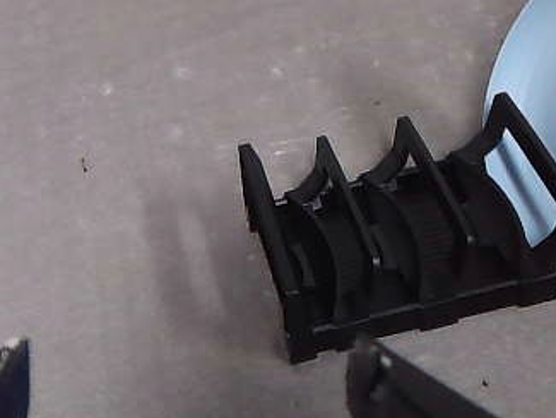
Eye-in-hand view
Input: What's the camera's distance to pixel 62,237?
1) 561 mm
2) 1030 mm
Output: 1) 561 mm
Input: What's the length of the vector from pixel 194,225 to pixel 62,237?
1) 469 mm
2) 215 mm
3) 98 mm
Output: 3) 98 mm
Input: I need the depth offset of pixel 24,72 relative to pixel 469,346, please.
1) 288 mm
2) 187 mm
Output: 2) 187 mm
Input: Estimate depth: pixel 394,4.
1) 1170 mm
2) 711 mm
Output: 2) 711 mm
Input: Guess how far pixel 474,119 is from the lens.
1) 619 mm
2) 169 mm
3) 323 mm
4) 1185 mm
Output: 1) 619 mm
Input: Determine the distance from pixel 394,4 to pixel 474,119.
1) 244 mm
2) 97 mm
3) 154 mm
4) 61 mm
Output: 3) 154 mm
